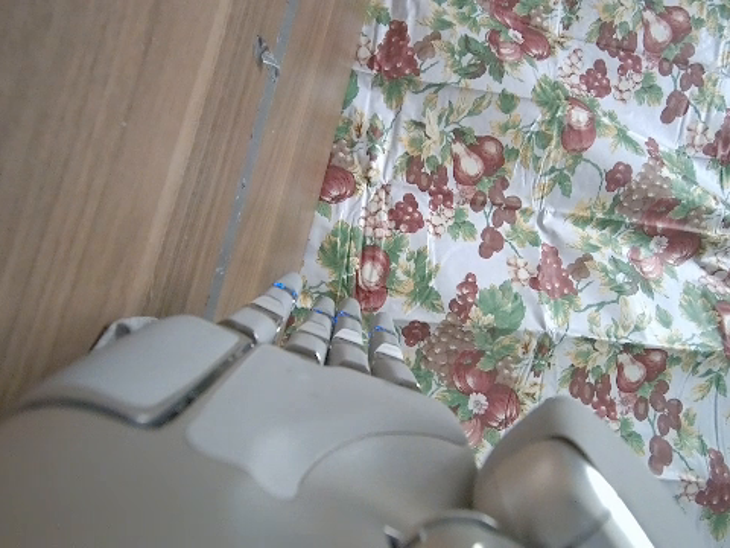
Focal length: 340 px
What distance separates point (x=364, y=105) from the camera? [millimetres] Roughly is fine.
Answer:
550mm
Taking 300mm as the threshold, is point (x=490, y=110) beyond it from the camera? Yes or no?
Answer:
yes
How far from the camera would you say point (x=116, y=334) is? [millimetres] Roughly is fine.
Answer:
164mm
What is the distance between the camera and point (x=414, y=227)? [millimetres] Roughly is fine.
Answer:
532mm
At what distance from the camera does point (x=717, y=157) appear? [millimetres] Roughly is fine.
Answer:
528mm
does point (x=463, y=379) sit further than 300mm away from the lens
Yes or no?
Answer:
yes
